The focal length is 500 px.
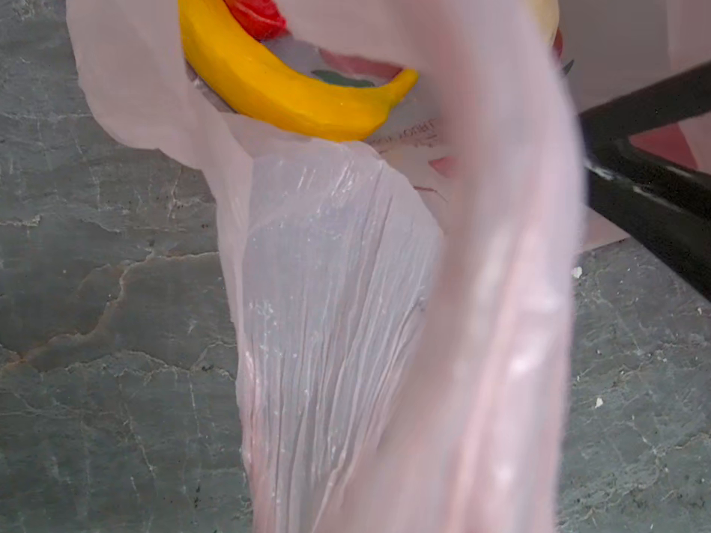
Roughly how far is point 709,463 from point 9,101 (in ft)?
1.426

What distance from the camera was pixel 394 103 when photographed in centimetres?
30.5

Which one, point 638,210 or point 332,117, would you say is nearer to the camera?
point 638,210

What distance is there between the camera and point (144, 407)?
0.760 ft

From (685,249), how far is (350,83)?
0.218 meters

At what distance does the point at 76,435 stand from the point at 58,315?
56 mm

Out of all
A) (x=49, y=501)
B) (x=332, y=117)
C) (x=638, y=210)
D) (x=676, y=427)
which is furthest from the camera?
(x=676, y=427)

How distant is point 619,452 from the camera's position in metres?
0.297

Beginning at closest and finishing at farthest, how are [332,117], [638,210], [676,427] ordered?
[638,210]
[332,117]
[676,427]

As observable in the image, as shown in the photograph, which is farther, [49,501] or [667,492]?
[667,492]

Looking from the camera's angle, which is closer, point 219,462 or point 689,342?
point 219,462

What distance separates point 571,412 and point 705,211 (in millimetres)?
178

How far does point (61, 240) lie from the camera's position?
0.242 metres

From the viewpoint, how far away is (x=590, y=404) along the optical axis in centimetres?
30.0

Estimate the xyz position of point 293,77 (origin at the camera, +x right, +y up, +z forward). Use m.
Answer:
(-0.035, 0.093, 0.274)

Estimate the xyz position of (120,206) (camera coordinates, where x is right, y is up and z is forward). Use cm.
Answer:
(-12.4, 2.9, 25.5)

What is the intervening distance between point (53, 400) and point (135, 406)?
3.8 cm

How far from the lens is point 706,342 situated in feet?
1.099

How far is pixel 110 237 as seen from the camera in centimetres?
24.9

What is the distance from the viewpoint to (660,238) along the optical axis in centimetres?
14.5

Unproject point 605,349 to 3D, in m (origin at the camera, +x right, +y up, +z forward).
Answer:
(0.144, -0.047, 0.313)

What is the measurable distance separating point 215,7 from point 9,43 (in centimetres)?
11.6

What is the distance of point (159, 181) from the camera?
0.264 m
